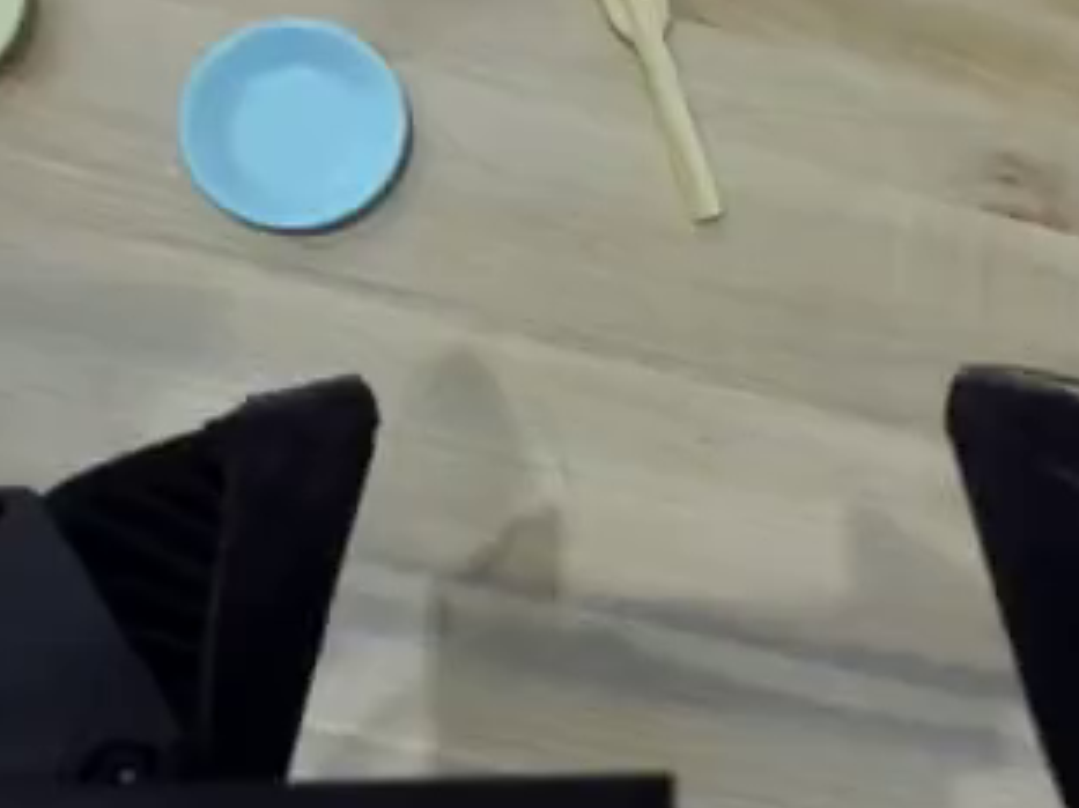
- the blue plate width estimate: 0.078 meters.
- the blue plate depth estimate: 0.458 meters.
